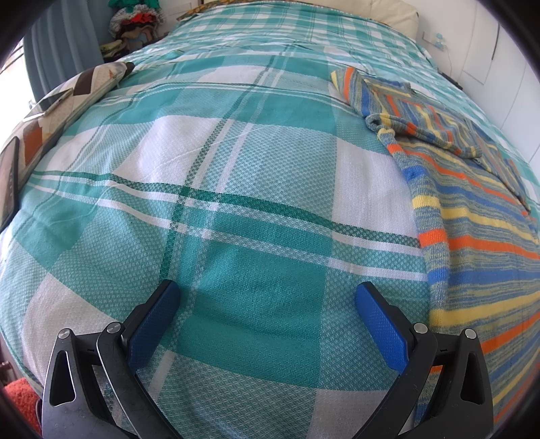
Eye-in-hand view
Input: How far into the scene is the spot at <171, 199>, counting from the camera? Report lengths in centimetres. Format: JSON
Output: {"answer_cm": 11.6}
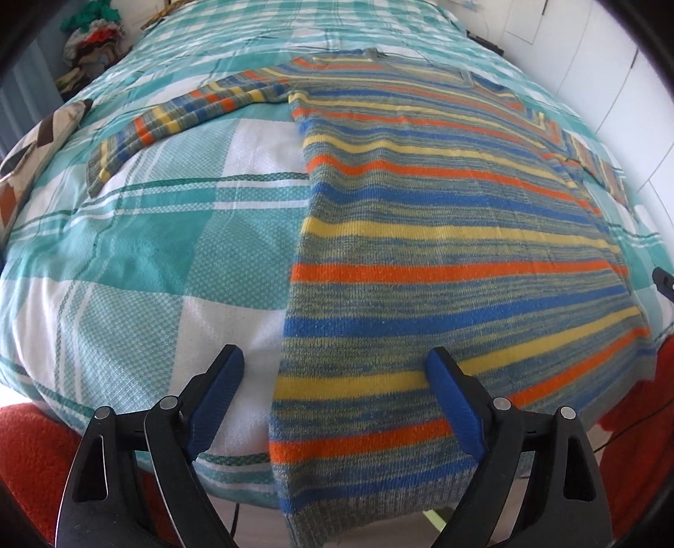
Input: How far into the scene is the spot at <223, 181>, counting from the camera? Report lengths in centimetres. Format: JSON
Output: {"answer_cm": 15.9}
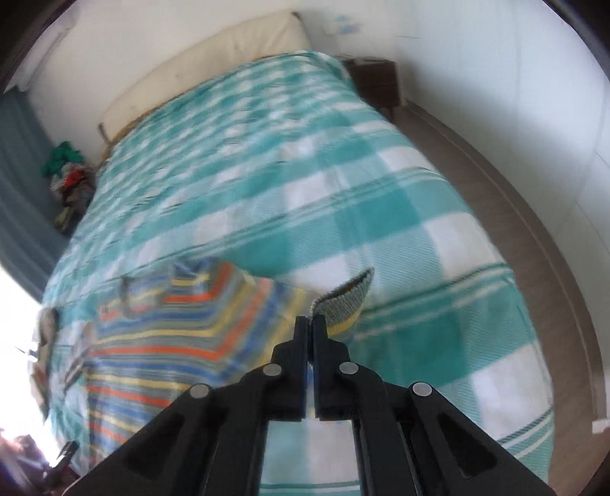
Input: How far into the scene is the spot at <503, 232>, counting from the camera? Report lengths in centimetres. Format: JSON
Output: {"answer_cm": 69.0}
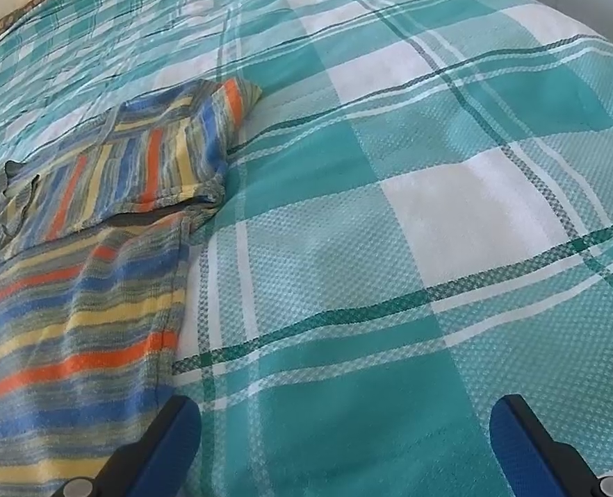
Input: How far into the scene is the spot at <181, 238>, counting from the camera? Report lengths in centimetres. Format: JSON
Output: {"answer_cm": 22.8}
